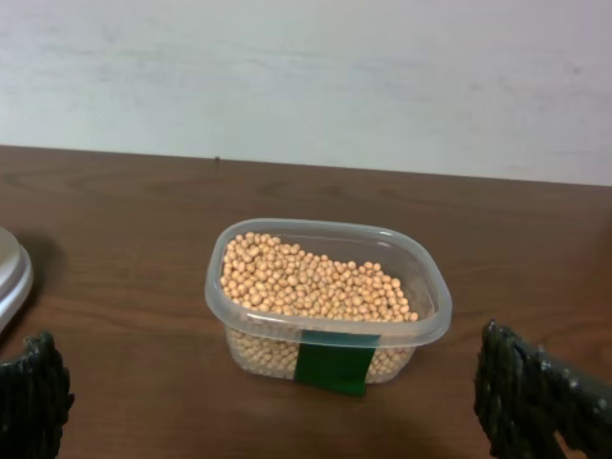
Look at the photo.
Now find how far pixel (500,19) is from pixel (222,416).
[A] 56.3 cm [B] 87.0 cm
[A] 56.3 cm
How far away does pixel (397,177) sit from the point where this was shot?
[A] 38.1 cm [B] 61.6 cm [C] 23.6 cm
[B] 61.6 cm
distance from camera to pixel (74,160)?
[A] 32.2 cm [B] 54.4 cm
[B] 54.4 cm
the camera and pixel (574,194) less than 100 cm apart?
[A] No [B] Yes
[B] Yes
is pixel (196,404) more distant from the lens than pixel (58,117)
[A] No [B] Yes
[A] No
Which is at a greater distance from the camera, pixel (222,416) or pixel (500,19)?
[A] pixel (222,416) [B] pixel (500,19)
[B] pixel (500,19)
